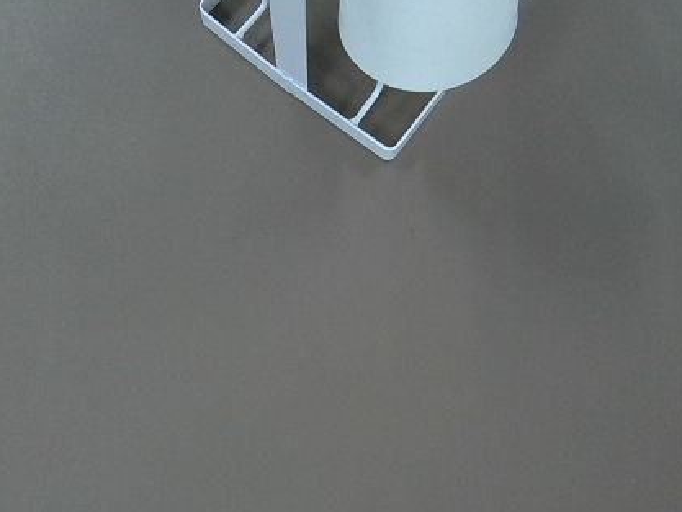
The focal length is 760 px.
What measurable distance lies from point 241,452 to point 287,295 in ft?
0.268

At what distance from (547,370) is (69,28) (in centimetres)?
31.3

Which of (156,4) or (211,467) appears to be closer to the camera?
(211,467)

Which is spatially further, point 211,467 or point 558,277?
point 558,277

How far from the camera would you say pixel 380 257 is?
39.4 centimetres

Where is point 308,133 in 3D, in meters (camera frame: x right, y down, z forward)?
(-0.018, -0.065, 0.408)

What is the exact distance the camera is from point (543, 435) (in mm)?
377

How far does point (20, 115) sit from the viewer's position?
1.322ft

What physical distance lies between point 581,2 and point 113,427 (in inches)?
13.25

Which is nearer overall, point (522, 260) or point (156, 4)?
point (522, 260)

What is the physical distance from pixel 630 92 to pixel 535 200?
80 mm

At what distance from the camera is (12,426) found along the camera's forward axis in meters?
0.367

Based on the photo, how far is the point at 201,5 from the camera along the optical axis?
41.1 cm

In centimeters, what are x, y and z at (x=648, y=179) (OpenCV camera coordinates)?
(16.0, -4.0, 40.8)

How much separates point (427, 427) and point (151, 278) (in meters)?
0.159

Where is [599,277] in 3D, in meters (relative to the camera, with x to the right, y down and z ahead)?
(0.131, 0.011, 0.396)

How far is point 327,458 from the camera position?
371 millimetres

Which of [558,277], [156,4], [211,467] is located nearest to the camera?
[211,467]

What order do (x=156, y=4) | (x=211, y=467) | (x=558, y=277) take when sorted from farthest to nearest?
(x=156, y=4) > (x=558, y=277) > (x=211, y=467)

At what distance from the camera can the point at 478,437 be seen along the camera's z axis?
376 mm

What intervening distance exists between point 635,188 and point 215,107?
225 mm

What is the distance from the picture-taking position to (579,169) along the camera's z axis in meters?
0.408

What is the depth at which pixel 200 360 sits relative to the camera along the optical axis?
0.379m
